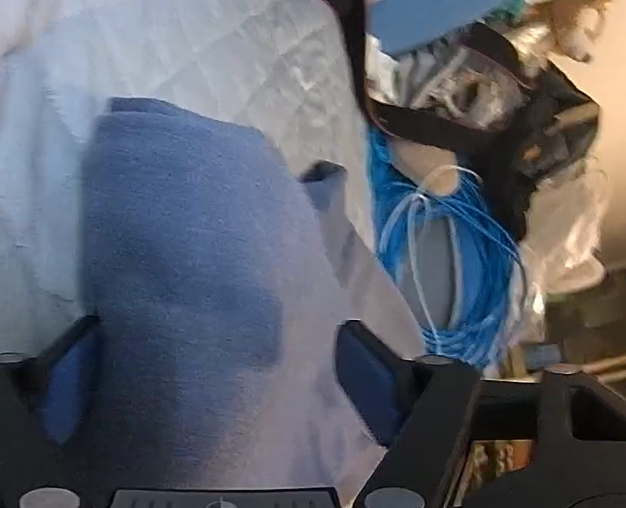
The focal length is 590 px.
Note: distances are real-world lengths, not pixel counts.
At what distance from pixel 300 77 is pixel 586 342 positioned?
160.71 inches

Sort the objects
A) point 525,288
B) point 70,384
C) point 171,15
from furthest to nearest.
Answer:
point 525,288
point 171,15
point 70,384

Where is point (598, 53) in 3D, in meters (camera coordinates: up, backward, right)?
(0.574, -1.560, 0.894)

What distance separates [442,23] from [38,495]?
78.5 cm

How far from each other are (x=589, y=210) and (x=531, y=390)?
1.252m

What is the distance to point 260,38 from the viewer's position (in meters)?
0.404

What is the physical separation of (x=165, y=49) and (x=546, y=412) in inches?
8.47

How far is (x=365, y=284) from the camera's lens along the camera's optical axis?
1.498 ft

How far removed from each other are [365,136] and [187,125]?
637 millimetres

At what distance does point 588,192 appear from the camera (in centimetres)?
121.5

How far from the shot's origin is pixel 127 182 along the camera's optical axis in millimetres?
135

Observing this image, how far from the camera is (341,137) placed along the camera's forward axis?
583mm

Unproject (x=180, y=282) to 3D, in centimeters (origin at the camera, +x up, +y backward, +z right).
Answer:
(-0.7, -13.2, -3.0)

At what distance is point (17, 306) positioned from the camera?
0.127 meters

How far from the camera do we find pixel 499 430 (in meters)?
0.091

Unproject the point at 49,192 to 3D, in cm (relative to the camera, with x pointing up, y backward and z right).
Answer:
(1.6, -14.6, -7.1)

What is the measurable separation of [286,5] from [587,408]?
0.466 m

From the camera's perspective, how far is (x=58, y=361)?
0.328ft

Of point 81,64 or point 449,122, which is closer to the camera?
point 81,64

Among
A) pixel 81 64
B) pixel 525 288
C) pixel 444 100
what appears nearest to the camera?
pixel 81 64

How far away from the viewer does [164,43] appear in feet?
0.780

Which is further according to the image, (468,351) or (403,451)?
(468,351)

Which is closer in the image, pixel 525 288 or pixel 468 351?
pixel 468 351
